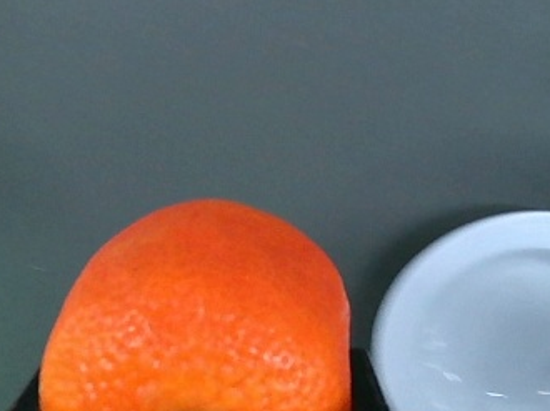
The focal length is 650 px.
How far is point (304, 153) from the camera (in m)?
0.48
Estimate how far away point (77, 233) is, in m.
0.51
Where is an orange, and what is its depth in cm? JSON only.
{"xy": [195, 385], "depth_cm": 11.6}
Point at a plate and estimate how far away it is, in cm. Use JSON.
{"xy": [535, 326], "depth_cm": 48.2}
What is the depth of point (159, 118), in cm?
47.9
